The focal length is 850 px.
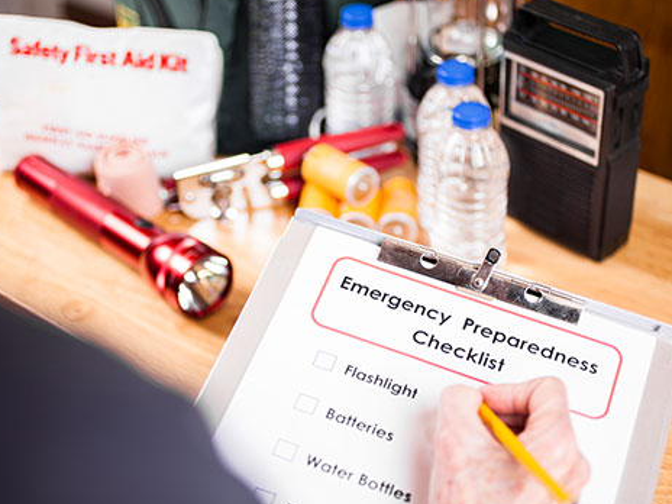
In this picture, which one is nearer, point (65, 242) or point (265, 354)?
point (265, 354)

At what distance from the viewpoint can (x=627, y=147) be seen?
93 cm

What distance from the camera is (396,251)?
725mm

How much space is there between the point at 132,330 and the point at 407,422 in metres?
0.40

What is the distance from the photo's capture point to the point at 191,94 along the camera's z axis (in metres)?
1.06

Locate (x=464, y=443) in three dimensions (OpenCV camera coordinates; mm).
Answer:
(89, 133, 595)

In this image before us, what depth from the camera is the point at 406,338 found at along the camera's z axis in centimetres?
68

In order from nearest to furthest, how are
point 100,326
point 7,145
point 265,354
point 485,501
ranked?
point 485,501, point 265,354, point 100,326, point 7,145

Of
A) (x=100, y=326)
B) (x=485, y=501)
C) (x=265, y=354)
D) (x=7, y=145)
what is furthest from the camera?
(x=7, y=145)

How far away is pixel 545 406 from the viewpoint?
623 mm

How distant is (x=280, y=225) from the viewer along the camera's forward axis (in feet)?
3.50

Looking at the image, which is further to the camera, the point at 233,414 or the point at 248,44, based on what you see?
the point at 248,44

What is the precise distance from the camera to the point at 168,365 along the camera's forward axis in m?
0.89

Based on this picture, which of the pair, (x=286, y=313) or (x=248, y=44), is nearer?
(x=286, y=313)

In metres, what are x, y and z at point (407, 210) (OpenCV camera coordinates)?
(0.09, -0.05, 1.02)

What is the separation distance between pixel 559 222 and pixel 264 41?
0.44m

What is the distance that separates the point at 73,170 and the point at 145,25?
23 centimetres

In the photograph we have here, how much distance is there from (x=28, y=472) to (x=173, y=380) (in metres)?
0.58

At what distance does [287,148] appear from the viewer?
3.52 ft

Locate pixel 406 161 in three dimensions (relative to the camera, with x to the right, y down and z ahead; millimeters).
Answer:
(95, -123, 1161)

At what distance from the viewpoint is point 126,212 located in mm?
1002

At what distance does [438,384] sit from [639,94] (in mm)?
433

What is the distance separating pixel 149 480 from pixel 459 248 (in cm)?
72
